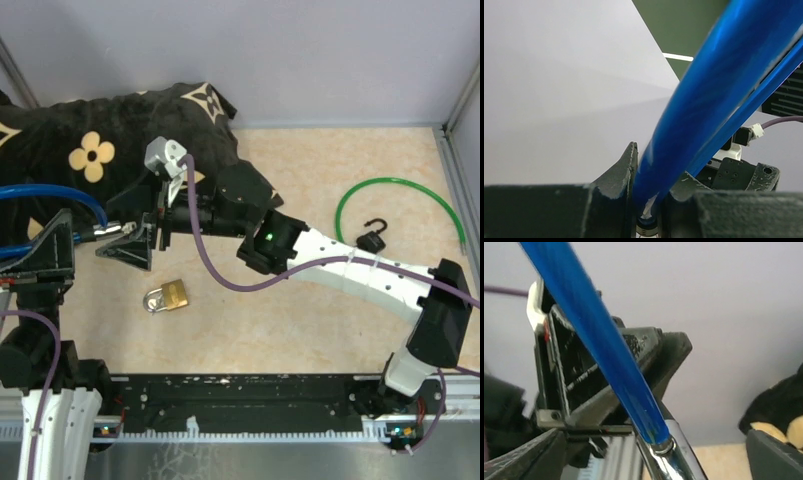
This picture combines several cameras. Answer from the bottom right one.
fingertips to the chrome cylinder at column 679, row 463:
1.6 centimetres.
